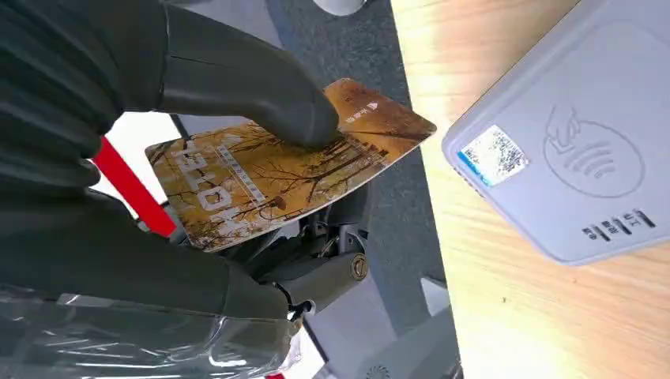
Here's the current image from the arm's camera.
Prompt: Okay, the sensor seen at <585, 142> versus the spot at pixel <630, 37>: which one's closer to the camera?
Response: spot at pixel <630, 37>

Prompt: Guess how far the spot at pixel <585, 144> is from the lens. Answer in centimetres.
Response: 12.2

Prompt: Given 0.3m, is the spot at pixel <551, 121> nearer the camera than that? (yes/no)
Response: Yes.

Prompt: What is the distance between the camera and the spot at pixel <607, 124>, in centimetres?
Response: 11.4

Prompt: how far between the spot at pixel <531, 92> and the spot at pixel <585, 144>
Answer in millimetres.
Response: 26

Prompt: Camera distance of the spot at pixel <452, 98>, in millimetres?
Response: 181

